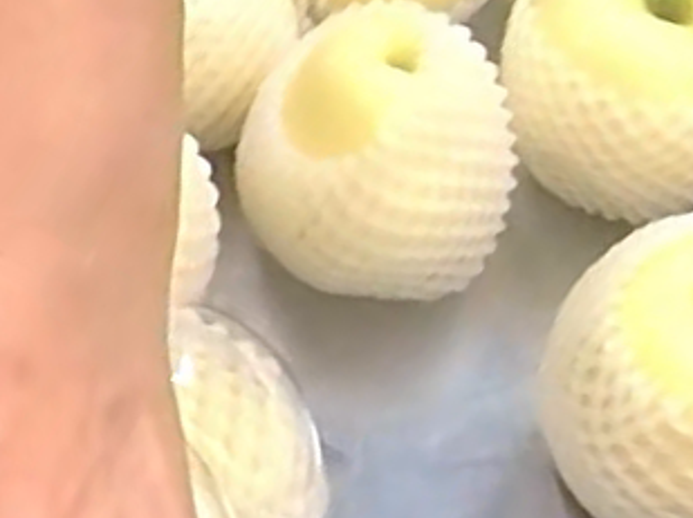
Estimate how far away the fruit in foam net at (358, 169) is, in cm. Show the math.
Edge pixels: (375, 0), (375, 298)
Physical size ≈ 10.3 cm
Size in pixels = 298 - 0 = 298 px
Focal length ≈ 1320 px
Depth = focal length × physical size / size in pixels = 1320 × 10.3 / 298 = 45.6 cm
